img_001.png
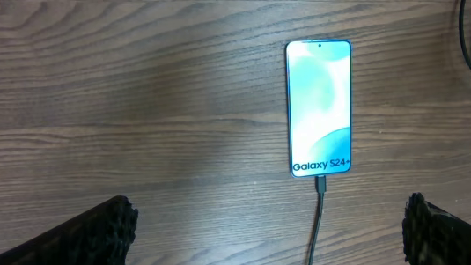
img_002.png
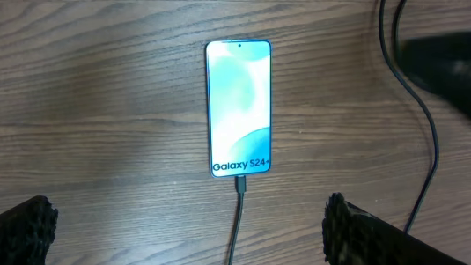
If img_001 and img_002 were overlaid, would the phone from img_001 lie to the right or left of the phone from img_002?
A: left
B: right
B
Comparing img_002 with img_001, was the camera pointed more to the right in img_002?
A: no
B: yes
B
